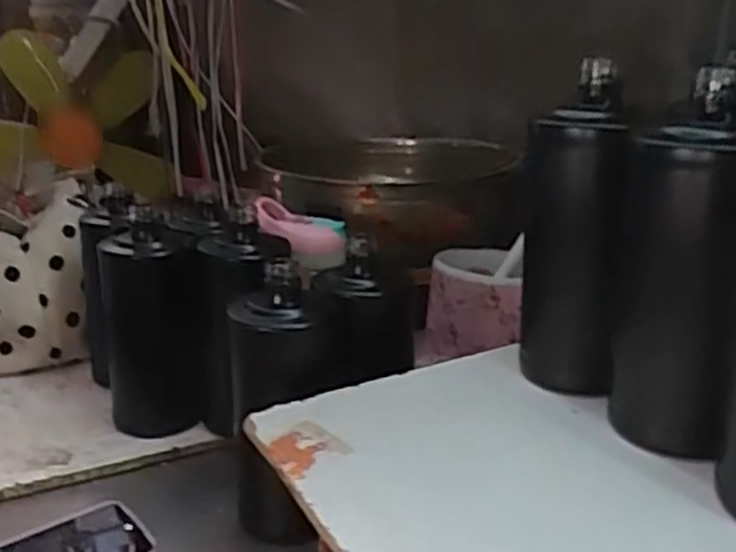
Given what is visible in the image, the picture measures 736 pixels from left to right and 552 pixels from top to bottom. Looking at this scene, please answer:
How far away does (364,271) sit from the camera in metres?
0.58

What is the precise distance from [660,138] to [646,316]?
4.20 inches

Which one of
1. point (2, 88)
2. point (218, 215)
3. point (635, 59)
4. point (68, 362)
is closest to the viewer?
point (218, 215)

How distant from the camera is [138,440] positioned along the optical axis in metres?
0.67

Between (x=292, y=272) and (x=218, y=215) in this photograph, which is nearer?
(x=292, y=272)

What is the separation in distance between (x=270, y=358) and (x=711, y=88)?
373mm

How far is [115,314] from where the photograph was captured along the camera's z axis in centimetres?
69.5

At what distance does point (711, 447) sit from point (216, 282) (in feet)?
1.22

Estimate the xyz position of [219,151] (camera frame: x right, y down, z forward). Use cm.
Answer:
(-19.9, -16.7, 105.1)

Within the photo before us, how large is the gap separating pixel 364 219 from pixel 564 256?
34.6 centimetres

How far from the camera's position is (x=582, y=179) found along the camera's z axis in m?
0.46

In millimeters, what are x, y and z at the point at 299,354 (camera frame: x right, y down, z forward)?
(-54, 61, 617)

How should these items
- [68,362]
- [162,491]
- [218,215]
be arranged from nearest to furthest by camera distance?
[162,491], [218,215], [68,362]

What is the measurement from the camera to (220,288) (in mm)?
634

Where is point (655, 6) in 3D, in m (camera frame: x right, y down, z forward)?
(0.304, -0.286, 0.861)

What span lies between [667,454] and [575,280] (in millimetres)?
118

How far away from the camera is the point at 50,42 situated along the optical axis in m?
1.08

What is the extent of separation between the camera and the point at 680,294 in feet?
1.41

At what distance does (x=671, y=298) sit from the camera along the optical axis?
17.16 inches

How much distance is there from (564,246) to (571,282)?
2.3cm

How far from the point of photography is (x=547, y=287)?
0.52 m

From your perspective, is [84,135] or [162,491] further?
[84,135]
